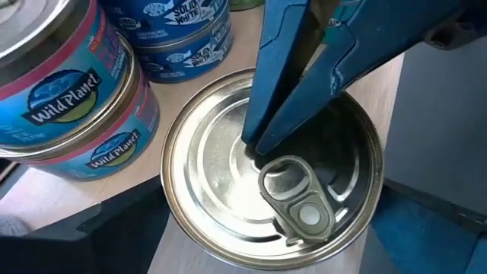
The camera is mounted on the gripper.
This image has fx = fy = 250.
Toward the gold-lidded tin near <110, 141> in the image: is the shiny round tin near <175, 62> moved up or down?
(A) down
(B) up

A

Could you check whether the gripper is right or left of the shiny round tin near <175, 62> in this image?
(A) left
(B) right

B

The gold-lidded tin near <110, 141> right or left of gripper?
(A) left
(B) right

A

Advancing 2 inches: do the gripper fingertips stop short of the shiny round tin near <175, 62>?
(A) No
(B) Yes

B

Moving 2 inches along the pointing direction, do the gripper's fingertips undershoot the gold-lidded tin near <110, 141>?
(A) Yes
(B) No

B

